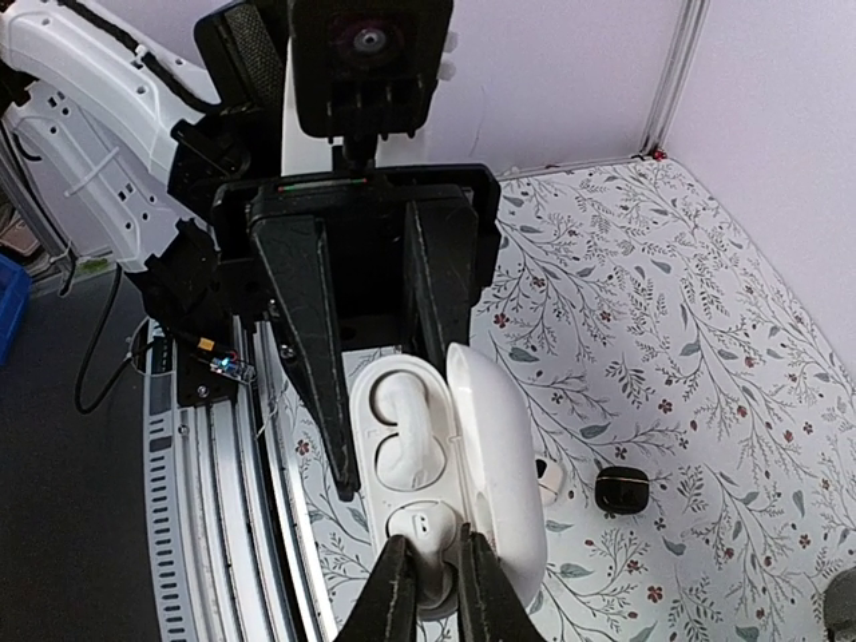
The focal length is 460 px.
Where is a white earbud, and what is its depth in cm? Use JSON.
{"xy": [411, 460], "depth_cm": 9.3}
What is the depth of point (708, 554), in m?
0.345
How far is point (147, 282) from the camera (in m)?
0.367
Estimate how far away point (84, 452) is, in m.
0.399
